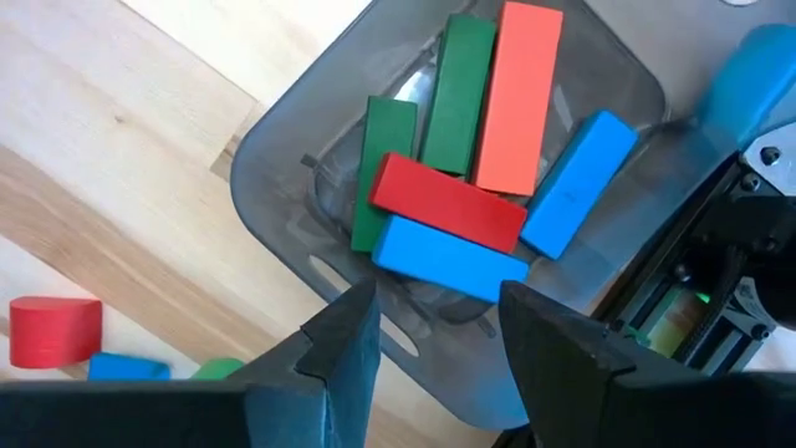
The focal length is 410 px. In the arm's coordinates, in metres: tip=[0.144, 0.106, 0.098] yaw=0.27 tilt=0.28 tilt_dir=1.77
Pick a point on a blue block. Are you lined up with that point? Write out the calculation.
Blue block: at (418, 250)
Going straight down, the gripper lands at: (422, 253)
Gap right in the image ≈ -0.003 m
Gap up in the image ≈ 0.001 m
Image right, in the arm's axes = (cos(yaw), sin(yaw)) = (cos(0.27), sin(0.27)) = (0.964, 0.267)
Image up, in the arm's axes = (-sin(yaw), cos(yaw)) = (-0.267, 0.964)
Move = gap right × image right + gap up × image up = -0.003 × (0.964, 0.267) + 0.001 × (-0.267, 0.964) = (-0.003, 0.000) m
New position = tip + move = (0.144, 0.106) + (-0.003, 0.000) = (0.141, 0.106) m
Length of the move = √((-0.003)² + 0.000²) = 0.003 m
Lined up (within 0.02 m)? 0.003 < 0.02, so yes
